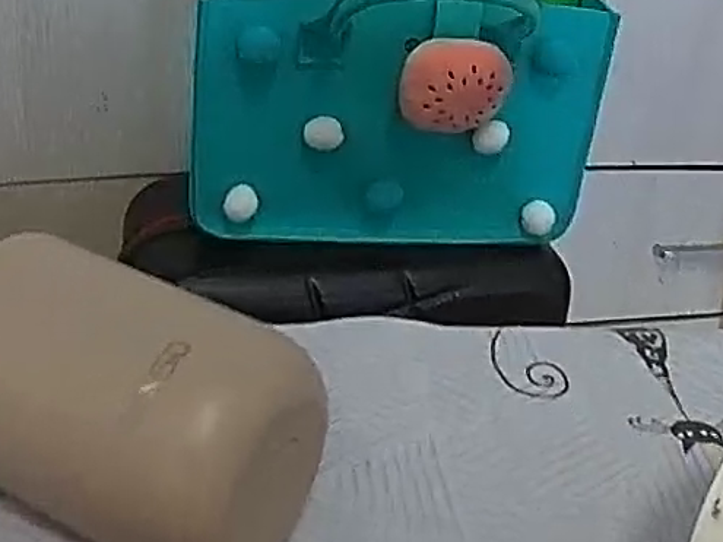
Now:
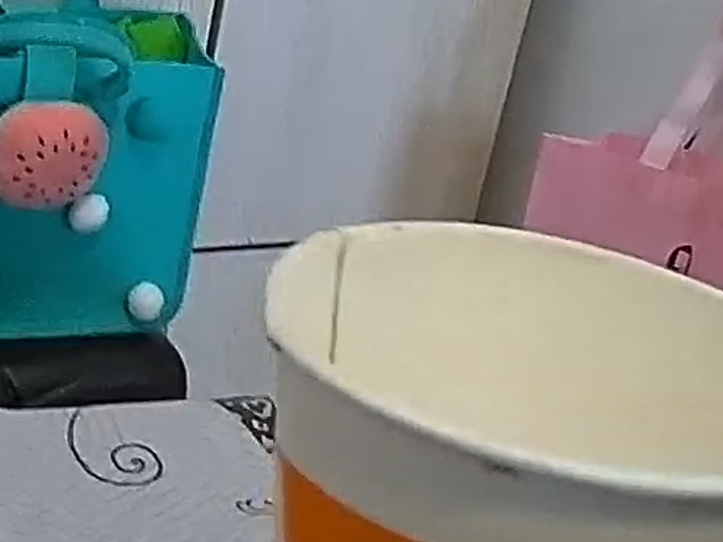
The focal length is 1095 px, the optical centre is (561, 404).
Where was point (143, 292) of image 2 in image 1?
[537, 209]
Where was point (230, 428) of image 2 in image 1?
[626, 355]
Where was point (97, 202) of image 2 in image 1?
[499, 128]
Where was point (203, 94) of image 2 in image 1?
[600, 36]
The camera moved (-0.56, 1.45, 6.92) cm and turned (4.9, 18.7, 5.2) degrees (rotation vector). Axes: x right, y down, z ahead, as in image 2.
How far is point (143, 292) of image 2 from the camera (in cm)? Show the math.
In image 1: (537, 209)
Lens distortion: too large to triangulate
Depth by eye ≈ 70.8 cm
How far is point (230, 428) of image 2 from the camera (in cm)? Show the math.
In image 1: (626, 355)
Lens distortion: too large to triangulate
Depth by eye ≈ 35.7 cm
